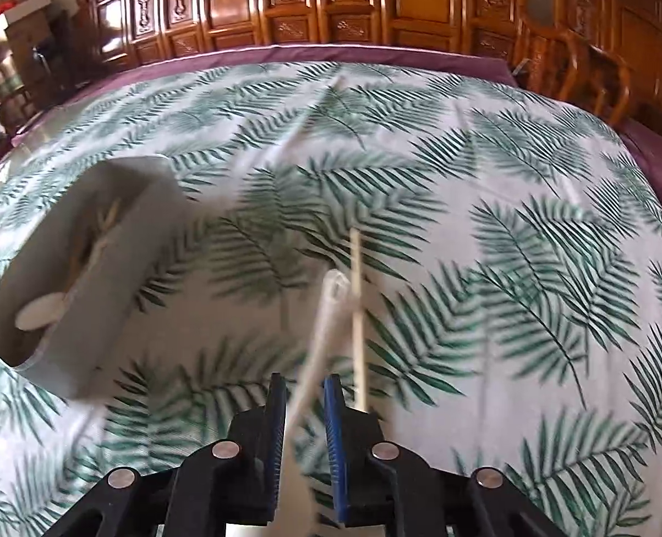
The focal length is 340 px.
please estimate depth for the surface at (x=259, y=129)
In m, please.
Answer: 0.375 m
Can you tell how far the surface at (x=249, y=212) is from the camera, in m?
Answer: 0.280 m
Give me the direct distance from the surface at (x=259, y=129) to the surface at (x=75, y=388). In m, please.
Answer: 0.333 m
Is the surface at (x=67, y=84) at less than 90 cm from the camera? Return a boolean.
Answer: false
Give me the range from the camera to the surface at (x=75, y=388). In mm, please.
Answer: 176 mm
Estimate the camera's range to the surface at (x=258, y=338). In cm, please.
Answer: 20.6 cm
